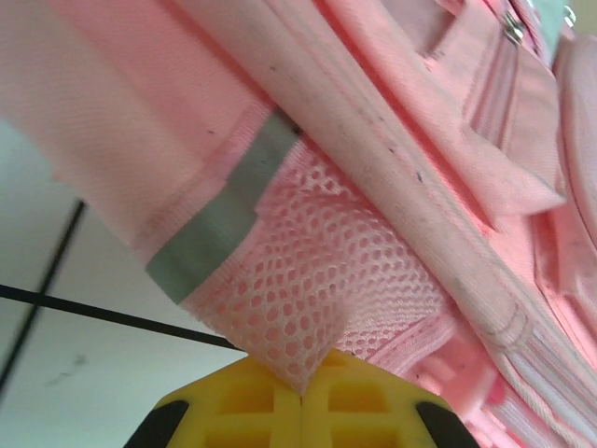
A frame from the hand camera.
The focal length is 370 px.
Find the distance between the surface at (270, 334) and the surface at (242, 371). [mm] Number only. 11
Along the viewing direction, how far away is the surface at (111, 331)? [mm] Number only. 143
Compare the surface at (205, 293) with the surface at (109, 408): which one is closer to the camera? surface at (205, 293)
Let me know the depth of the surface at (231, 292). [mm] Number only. 73
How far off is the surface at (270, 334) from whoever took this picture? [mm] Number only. 72
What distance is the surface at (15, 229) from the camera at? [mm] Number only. 134
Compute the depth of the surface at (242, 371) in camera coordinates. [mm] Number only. 75
